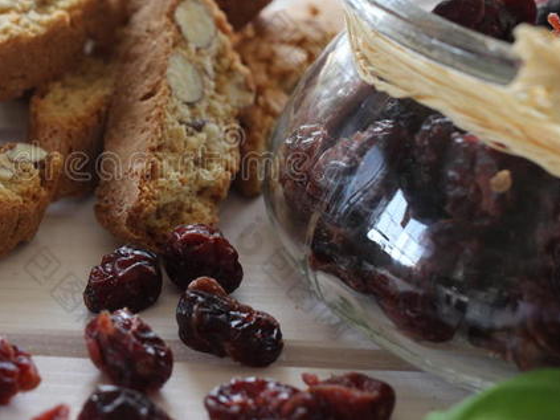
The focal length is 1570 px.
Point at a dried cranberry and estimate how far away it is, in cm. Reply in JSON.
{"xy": [227, 325], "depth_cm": 25.9}
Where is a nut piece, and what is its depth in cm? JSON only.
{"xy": [195, 23], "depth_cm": 30.1}
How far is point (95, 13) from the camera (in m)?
0.308
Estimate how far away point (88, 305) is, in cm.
27.1
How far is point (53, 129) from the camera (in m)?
0.296
